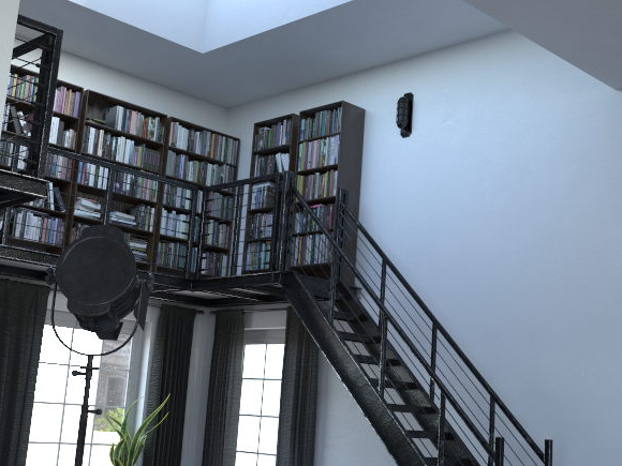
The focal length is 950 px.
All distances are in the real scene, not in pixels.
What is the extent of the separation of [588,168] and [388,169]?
1951mm

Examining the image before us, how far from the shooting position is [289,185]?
7.70 metres

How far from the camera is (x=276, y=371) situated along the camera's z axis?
29.4ft

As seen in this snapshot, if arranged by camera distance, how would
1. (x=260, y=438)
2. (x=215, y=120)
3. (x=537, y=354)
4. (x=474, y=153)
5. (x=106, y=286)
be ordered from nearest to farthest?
(x=106, y=286) → (x=537, y=354) → (x=474, y=153) → (x=260, y=438) → (x=215, y=120)

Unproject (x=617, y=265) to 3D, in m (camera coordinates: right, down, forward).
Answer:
(2.10, 0.22, 6.43)

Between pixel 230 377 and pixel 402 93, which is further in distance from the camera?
pixel 230 377

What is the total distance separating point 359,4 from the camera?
7.27 metres

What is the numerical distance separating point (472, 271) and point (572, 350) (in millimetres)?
1082

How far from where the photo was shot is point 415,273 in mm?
7735

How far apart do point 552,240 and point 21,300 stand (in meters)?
4.41

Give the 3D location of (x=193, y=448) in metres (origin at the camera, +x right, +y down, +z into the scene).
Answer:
(-1.14, 2.10, 9.34)

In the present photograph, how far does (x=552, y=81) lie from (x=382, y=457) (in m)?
3.25

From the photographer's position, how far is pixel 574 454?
641 cm

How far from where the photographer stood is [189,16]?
8.45 meters

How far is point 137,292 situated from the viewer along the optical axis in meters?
3.86

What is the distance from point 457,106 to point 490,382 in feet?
7.47

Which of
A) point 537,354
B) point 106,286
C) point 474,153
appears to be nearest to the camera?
point 106,286

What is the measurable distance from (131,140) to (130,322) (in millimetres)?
1729

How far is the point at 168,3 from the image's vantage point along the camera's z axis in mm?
8309

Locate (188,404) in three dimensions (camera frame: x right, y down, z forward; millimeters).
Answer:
(-1192, 1671, 9339)

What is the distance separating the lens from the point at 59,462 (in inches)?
335

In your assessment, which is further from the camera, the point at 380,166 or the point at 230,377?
the point at 230,377

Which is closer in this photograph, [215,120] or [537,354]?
[537,354]
